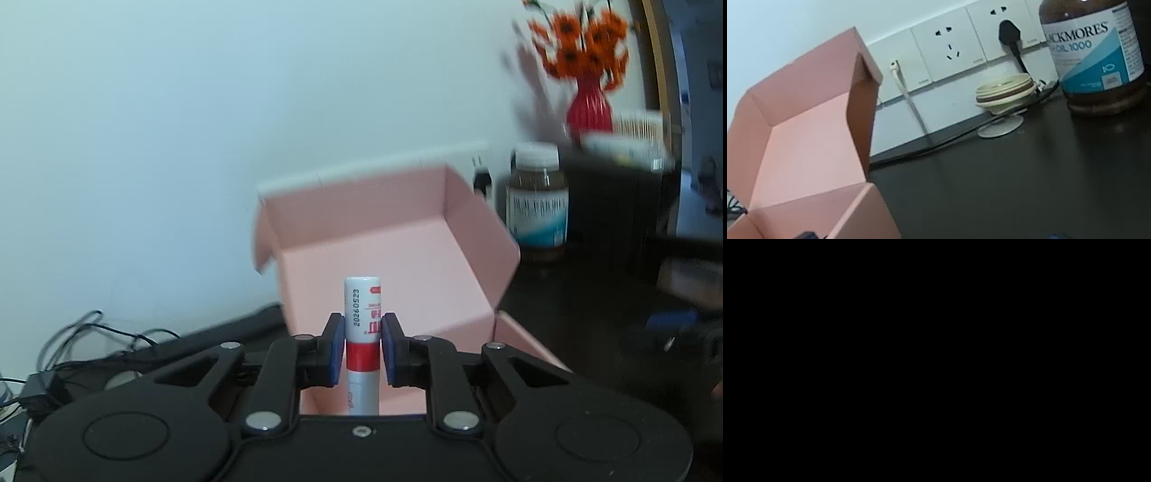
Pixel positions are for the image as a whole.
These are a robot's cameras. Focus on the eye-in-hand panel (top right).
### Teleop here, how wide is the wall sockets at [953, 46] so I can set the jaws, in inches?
3.3 in.

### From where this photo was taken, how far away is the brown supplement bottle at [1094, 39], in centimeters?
29.5 cm.

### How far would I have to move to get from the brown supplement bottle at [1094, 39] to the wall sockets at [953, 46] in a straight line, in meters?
0.238 m.

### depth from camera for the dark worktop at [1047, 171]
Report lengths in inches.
11.5 in.

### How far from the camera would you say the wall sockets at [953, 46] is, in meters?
0.493 m.

